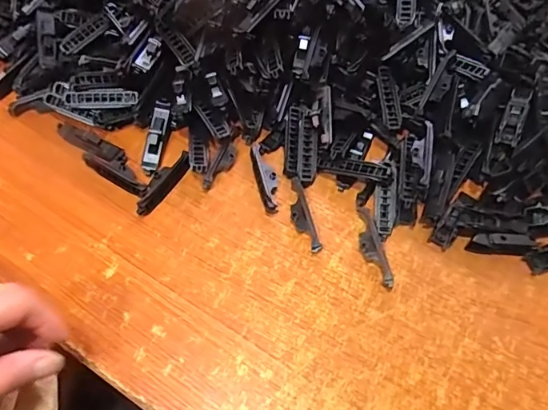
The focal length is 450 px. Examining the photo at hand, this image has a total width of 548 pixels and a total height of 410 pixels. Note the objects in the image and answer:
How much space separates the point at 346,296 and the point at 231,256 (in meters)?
0.115

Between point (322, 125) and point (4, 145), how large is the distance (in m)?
0.343

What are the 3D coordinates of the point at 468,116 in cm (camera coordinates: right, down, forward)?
(19.9, -9.1, 46.3)

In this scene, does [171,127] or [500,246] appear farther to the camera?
[171,127]

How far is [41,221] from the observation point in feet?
1.434

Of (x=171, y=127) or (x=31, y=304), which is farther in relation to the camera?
(x=171, y=127)

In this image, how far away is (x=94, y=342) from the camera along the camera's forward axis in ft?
1.271

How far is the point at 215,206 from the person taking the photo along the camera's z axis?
459mm

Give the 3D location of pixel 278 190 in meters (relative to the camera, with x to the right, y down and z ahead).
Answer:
(0.005, -0.015, 0.470)

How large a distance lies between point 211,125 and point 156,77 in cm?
8.3

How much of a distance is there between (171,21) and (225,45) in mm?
62

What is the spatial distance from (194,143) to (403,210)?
22.1 centimetres

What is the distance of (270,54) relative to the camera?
0.489 meters

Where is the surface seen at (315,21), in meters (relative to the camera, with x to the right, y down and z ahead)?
(0.046, -0.203, 0.501)

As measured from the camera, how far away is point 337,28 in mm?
501

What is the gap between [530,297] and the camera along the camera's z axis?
1.393 ft

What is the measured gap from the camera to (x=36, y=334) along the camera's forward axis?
1.020ft

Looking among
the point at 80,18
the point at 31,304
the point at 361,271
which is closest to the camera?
the point at 31,304

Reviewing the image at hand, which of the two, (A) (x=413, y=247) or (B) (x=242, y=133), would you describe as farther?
(B) (x=242, y=133)

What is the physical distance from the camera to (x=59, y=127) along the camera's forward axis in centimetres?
48.8

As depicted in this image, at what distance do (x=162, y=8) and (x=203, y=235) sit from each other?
0.253 metres

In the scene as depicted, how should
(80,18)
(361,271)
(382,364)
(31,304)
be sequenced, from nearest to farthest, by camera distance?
(31,304)
(382,364)
(361,271)
(80,18)

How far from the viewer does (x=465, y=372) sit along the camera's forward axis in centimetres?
39.0
